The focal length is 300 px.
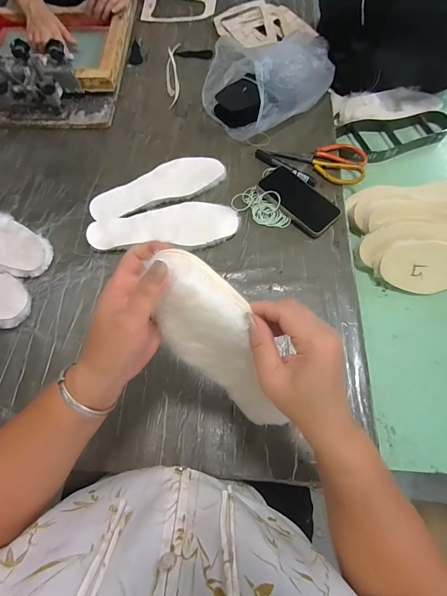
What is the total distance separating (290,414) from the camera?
0.249 m

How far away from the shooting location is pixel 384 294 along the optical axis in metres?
0.563

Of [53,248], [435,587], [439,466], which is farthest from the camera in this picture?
[53,248]

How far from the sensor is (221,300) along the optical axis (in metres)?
0.254

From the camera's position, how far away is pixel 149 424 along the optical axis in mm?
443

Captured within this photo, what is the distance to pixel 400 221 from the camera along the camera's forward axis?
1.823ft

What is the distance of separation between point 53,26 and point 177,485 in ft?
3.183

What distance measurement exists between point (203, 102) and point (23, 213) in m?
0.456

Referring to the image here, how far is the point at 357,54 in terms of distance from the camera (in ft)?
2.204

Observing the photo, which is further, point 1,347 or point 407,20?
point 407,20

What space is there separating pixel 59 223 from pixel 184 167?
0.269 metres

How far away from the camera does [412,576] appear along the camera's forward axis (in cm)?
25.1

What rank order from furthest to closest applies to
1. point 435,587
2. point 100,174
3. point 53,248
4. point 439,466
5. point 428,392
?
point 100,174 → point 53,248 → point 428,392 → point 439,466 → point 435,587

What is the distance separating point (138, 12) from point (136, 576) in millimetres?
1190

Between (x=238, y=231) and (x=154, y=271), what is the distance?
35.3cm

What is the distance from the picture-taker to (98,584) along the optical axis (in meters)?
0.208

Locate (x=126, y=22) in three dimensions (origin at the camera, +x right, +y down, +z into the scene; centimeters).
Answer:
(-24.8, -70.7, 78.1)

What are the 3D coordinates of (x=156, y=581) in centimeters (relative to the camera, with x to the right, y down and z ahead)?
(-4.9, 20.7, 22.2)

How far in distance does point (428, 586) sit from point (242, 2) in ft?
4.020

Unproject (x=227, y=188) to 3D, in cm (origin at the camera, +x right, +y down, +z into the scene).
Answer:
(0.8, -22.0, 61.0)

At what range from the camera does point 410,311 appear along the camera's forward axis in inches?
21.64

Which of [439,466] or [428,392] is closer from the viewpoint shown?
[439,466]

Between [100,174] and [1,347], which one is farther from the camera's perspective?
[100,174]
